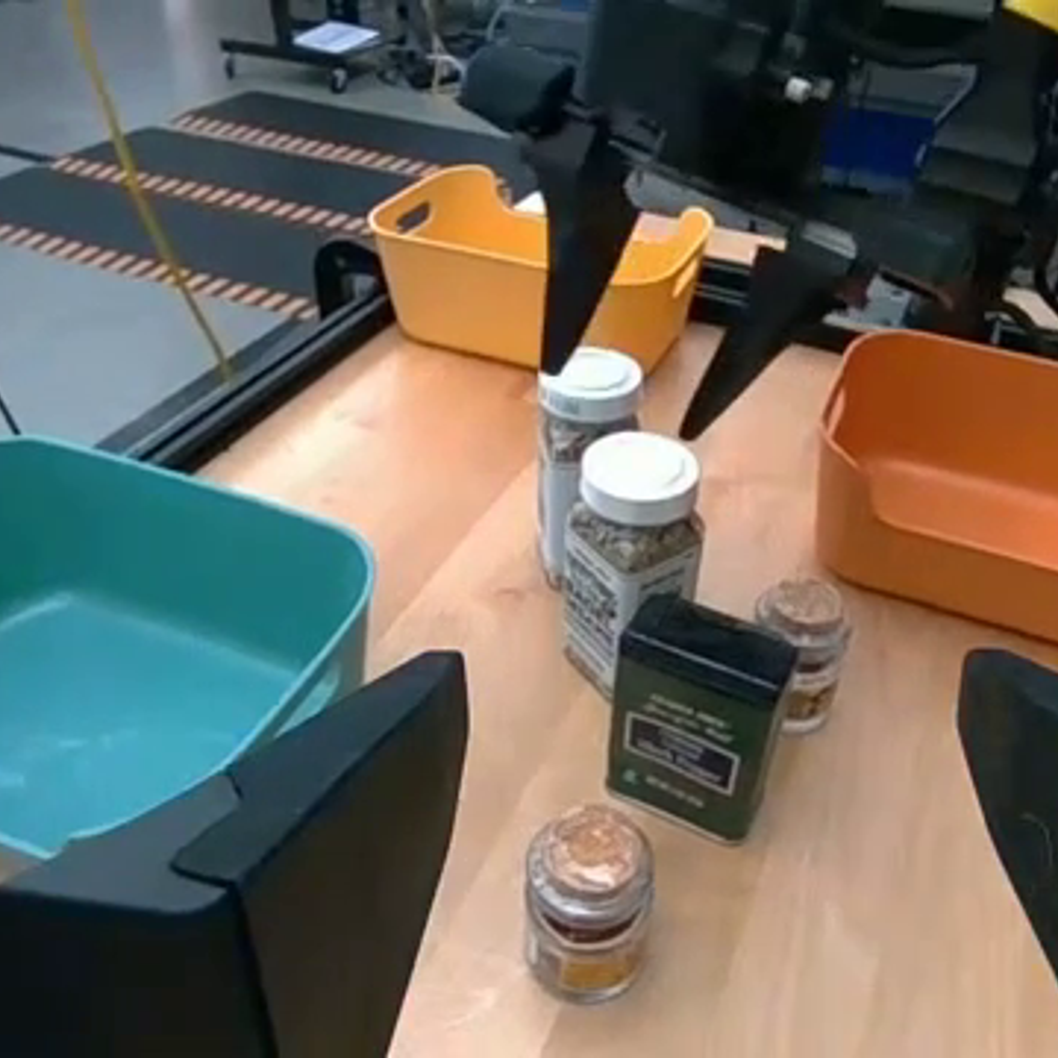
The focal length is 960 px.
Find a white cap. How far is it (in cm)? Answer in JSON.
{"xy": [639, 465], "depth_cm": 37.3}
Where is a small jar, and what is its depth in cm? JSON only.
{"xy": [592, 856], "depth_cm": 28.3}
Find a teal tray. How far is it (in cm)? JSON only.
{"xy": [57, 621], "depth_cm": 41.8}
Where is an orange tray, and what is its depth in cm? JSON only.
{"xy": [1056, 498], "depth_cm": 53.2}
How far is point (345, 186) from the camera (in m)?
3.043
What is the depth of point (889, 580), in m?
0.458
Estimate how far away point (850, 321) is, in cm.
66.6
